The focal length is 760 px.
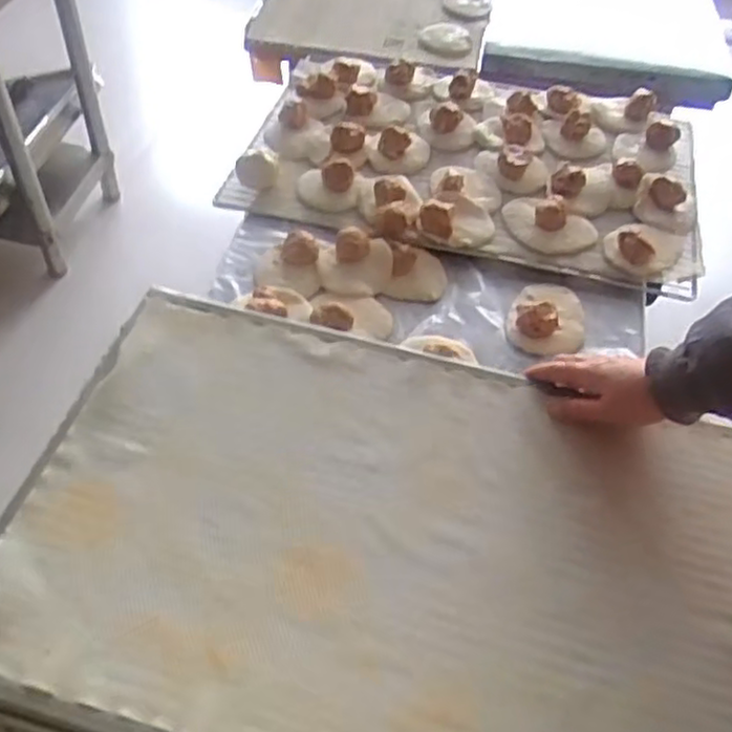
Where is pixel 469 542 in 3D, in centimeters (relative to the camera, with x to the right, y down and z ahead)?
(8.3, 14.2, 60.9)

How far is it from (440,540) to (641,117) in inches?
30.17

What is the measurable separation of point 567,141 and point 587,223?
16.2 centimetres

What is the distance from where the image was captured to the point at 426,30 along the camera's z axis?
1.211 meters

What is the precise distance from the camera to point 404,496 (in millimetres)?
631

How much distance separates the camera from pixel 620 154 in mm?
1026

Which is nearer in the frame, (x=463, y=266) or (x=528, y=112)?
(x=463, y=266)

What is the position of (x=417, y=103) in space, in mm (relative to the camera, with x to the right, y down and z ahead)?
(75, -380, 1090)

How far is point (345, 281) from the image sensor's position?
2.846 feet

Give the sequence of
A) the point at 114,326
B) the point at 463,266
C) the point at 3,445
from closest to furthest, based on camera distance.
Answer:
the point at 463,266
the point at 3,445
the point at 114,326

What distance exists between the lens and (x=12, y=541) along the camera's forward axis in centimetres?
57.8

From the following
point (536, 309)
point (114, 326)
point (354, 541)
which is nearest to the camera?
point (354, 541)

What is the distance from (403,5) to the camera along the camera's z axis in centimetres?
129.5

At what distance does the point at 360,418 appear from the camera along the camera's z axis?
2.234ft

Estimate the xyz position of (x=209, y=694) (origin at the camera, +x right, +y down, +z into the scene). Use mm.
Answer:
(-108, 226, 522)

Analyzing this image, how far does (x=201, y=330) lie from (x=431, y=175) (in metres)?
0.415

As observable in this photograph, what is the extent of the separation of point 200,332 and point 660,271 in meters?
0.544

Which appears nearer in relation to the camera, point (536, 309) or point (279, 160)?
point (536, 309)

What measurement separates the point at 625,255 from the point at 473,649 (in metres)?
0.540

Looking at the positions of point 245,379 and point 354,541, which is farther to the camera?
point 245,379

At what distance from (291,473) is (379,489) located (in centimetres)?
7.7

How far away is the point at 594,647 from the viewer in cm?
56.1

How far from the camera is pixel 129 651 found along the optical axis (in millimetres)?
538
